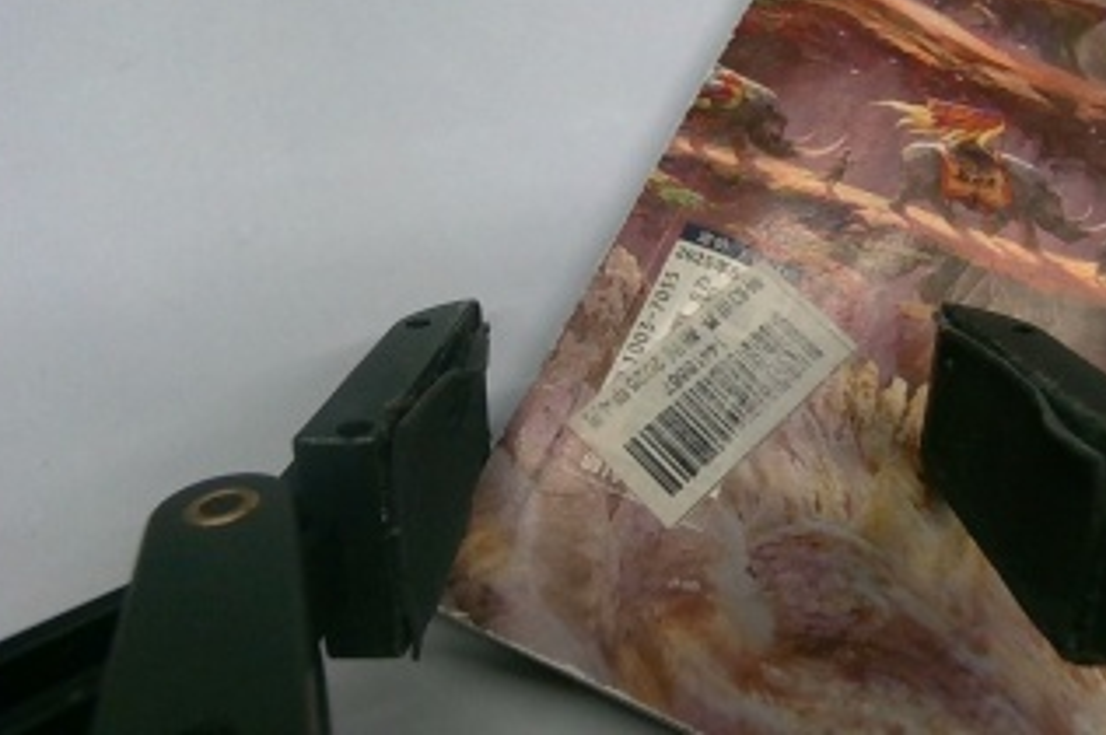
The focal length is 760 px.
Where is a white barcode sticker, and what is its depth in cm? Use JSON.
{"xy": [715, 386], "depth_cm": 10.9}
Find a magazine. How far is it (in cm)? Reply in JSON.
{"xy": [1016, 246], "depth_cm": 12.5}
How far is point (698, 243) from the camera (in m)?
0.120
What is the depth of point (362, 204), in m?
0.126
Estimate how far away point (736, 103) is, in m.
0.136
